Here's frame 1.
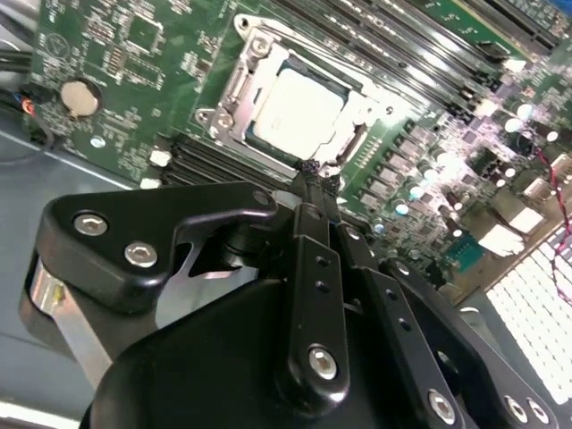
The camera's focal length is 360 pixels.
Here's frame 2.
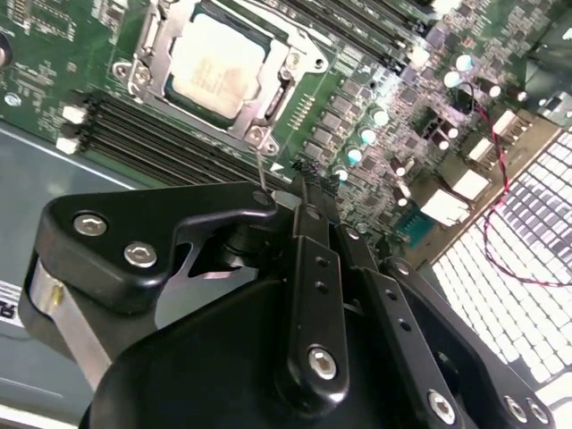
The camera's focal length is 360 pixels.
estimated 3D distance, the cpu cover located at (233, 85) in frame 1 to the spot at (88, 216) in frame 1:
5.6 inches.
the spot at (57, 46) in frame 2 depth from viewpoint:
7.5 inches.
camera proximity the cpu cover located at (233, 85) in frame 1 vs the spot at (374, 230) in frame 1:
The cpu cover located at (233, 85) in frame 1.
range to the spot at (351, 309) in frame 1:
3.6 inches.
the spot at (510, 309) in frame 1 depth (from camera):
8.3 inches.
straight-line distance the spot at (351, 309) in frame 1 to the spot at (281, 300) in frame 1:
0.8 inches.
